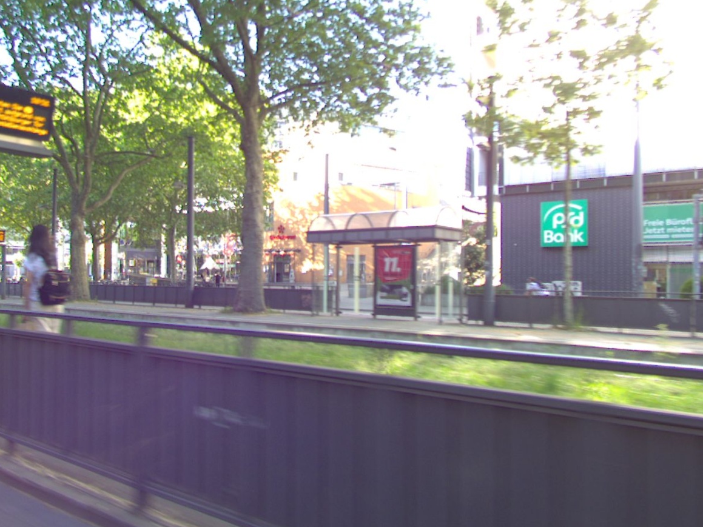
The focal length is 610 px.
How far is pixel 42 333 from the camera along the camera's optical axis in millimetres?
5736

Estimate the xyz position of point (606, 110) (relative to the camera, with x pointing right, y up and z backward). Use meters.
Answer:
(5.39, 3.21, -14.13)

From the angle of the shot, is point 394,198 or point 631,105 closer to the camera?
point 631,105

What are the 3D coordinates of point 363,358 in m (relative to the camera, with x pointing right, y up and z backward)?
(0.16, -1.61, -10.75)

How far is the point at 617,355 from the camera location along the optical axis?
1092 cm

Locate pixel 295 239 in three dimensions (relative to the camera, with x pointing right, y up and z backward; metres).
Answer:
(-6.38, 2.60, -67.92)

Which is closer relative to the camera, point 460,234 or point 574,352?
point 574,352

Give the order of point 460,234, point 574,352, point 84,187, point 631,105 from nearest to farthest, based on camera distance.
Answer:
1. point 574,352
2. point 631,105
3. point 460,234
4. point 84,187

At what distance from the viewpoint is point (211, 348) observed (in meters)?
11.4

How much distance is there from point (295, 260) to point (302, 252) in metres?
1.15

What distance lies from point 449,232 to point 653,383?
8.30 m

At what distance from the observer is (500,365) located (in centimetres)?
1057

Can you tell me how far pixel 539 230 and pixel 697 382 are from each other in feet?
98.2

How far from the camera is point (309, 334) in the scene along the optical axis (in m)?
14.4

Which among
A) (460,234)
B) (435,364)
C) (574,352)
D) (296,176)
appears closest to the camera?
(435,364)

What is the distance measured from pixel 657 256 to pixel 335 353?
3068 centimetres

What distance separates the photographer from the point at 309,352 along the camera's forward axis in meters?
10.9

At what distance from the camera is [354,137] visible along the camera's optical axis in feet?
79.6

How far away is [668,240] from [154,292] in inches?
1088

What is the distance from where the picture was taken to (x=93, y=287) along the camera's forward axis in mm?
27344

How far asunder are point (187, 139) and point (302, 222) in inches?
1602

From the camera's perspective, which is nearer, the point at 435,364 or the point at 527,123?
the point at 435,364

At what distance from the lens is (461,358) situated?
11774mm
